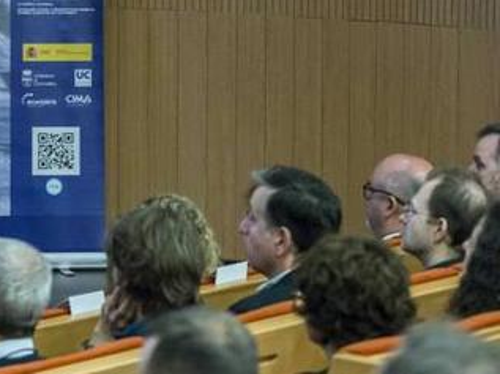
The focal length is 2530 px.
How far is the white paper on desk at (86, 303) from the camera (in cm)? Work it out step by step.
Opposite edges: (68, 307), (104, 299)
Real size ≈ 8.2 cm
Size in pixels = √((104 − 68)² + (307 − 299)²) = 37 px
Depth = focal length × real size / size in pixels = 2530 × 8.2 / 37 = 560.7 cm
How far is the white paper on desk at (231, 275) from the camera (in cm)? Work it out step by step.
Opposite edges: (214, 276), (248, 270)
Real size ≈ 8.5 cm
Size in pixels = √((248 − 214)² + (276 − 270)²) = 35 px
Depth = focal length × real size / size in pixels = 2530 × 8.5 / 35 = 614.4 cm
